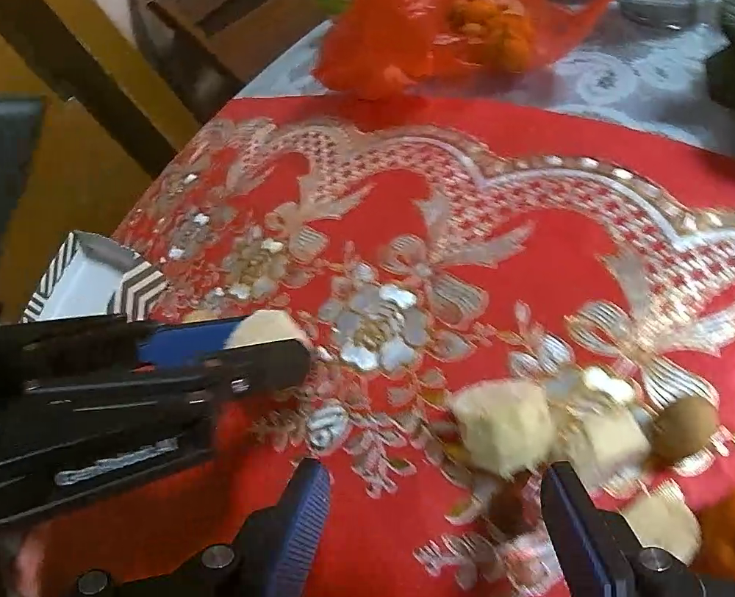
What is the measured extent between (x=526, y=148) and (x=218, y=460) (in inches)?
9.49

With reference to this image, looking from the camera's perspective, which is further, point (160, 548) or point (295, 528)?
point (160, 548)

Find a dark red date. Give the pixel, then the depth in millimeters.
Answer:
(506, 506), 147 millimeters

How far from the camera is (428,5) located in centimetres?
20.5

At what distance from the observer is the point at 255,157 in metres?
0.37

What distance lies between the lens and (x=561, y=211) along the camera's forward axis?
0.674ft

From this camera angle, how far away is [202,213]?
361 mm

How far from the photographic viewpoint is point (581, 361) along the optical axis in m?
0.16

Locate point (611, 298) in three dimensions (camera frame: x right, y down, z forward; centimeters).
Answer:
(10.2, -0.2, 17.1)

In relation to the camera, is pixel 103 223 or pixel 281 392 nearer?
pixel 281 392

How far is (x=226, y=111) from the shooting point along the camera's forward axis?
18.73 inches

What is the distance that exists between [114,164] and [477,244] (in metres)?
0.77

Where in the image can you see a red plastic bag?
(456, 2)

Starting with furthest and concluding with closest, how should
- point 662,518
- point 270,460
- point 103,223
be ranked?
point 103,223
point 270,460
point 662,518

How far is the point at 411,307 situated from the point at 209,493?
0.14m

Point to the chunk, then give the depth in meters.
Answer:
(264, 329), 0.188 meters

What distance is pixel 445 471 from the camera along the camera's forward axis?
6.47 inches

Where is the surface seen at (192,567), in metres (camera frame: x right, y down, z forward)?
(-0.035, 0.048, 0.069)

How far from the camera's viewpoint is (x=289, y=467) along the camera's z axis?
197 mm

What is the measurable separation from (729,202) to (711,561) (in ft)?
0.55

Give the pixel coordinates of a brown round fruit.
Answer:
(683, 426)
